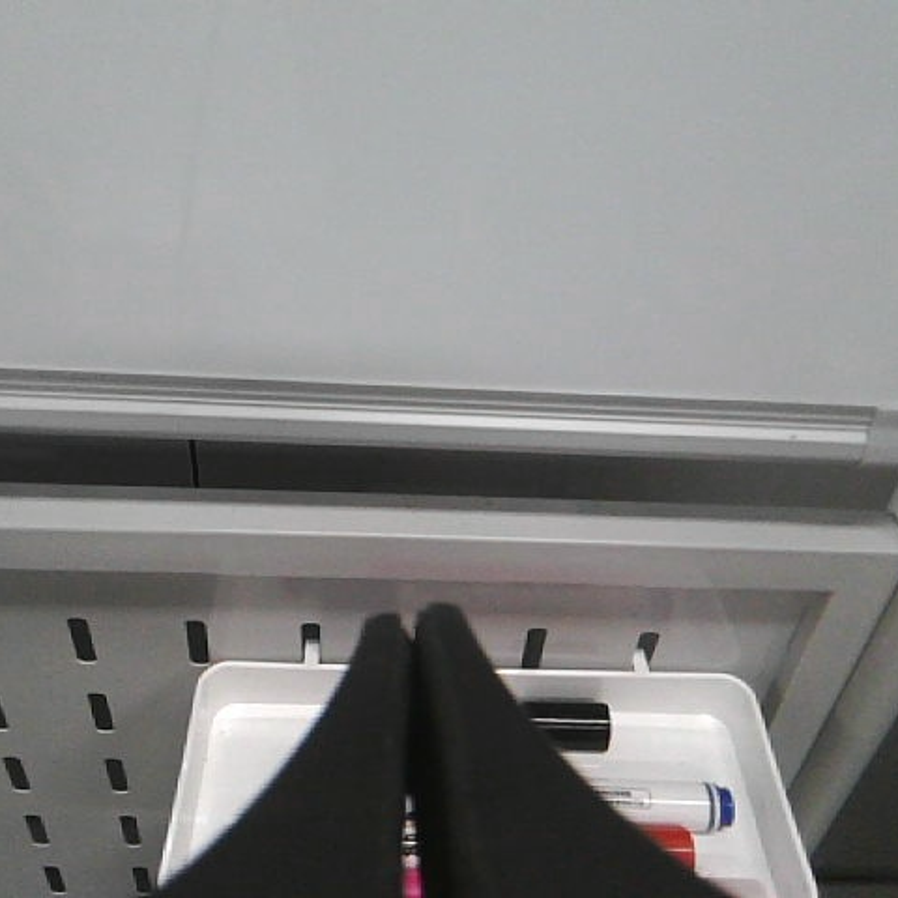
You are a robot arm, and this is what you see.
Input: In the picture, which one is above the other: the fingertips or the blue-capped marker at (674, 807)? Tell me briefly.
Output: The fingertips appear above the blue-capped marker at (674, 807) in the picture.
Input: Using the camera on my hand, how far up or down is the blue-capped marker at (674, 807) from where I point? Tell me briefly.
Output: Approximately 14.7 centimetres down.
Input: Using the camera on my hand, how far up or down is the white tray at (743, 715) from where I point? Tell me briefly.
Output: Approximately 13.3 centimetres down.
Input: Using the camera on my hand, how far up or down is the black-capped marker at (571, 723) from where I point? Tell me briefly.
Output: Approximately 13.6 centimetres down.
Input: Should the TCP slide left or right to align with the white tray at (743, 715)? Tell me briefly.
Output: Right, as far as I can tell.
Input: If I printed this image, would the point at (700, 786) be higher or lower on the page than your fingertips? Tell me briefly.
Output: The point at (700, 786) is lower in the image.
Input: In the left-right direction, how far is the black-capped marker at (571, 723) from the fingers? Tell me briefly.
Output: Roughly 5.4 centimetres to the right for the black-capped marker at (571, 723).
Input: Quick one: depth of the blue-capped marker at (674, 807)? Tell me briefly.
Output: Roughly 29.7 centimetres from the viewpoint.
